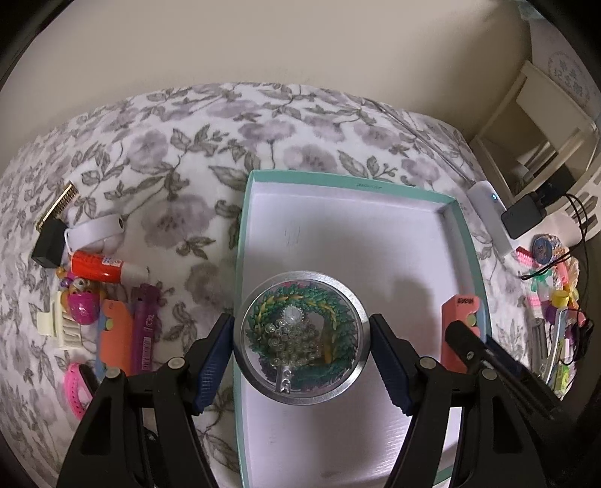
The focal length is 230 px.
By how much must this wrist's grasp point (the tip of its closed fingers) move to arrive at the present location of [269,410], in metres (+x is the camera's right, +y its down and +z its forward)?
(-0.022, 0.079, 0.013)

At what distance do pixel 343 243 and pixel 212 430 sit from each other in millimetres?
195

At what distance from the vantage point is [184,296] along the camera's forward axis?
0.559 ft

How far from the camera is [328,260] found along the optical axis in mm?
198

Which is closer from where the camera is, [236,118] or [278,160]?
[278,160]

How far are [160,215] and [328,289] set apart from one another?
0.589 feet

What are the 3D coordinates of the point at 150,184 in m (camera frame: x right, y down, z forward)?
(-0.165, -0.081, 0.207)

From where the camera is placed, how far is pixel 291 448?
132mm

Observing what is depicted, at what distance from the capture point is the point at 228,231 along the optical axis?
0.20 m

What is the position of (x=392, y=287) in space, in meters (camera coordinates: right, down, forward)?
(0.084, 0.026, 0.196)

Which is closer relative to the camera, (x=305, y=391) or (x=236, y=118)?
(x=305, y=391)

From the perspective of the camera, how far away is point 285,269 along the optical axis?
0.19 m

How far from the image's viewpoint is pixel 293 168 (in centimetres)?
23.7

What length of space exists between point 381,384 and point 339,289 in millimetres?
110

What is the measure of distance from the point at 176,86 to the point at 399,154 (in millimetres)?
405

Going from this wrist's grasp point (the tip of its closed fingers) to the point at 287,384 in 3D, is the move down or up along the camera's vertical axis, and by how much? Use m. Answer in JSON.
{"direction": "down", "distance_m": 0.028}

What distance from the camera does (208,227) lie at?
197 millimetres

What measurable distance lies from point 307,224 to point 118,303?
0.584ft

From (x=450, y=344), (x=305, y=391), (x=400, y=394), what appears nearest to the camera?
(x=400, y=394)

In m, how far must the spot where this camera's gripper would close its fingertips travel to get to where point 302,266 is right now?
0.07

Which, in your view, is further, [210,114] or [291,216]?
[210,114]

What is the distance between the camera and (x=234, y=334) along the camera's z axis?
0.11 metres

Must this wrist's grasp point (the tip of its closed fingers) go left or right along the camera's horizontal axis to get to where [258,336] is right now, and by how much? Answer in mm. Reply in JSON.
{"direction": "left", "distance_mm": 21}

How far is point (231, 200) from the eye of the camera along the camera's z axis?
0.692 feet

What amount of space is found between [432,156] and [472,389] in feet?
1.14

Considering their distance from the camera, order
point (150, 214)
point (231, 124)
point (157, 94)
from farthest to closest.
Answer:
point (157, 94)
point (231, 124)
point (150, 214)

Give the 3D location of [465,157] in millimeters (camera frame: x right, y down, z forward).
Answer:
(318, -192, 327)
